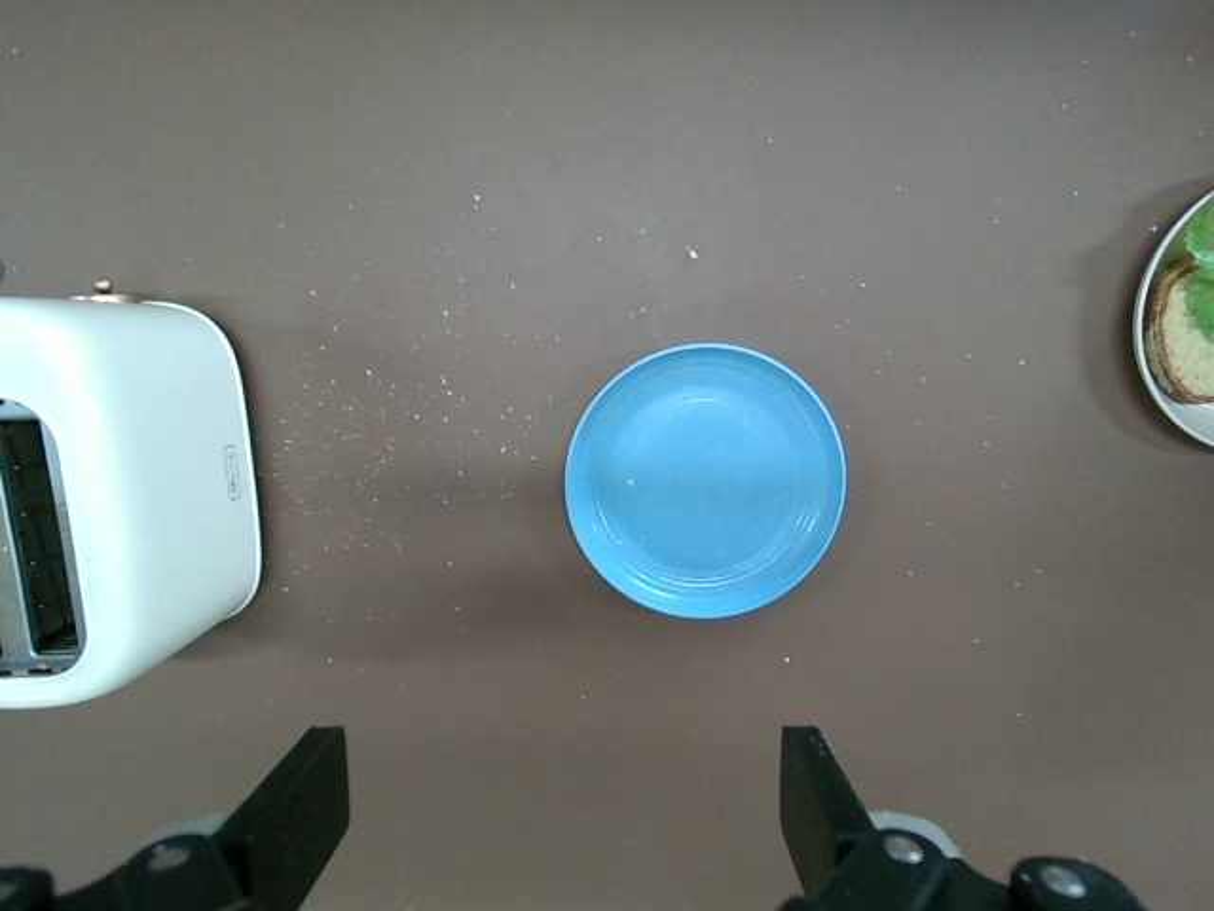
Estimate where the white toaster is relative to the camera in 3D, returning x, y, z in millimeters with axes x right, y down, z forward. Answer: -261, 17, 391
